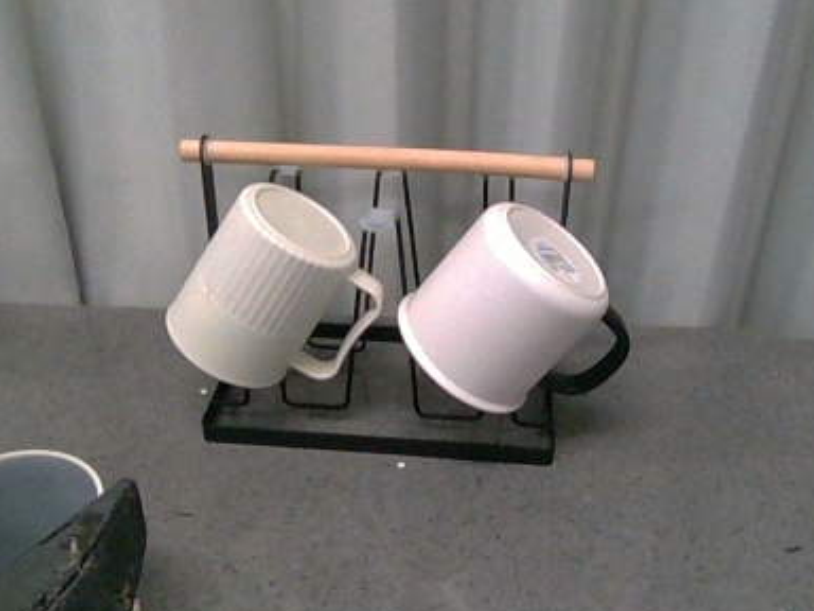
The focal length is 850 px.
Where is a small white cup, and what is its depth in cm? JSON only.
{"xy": [511, 300], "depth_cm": 44.5}
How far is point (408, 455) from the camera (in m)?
0.545
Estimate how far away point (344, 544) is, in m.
0.476
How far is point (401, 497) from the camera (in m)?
0.512
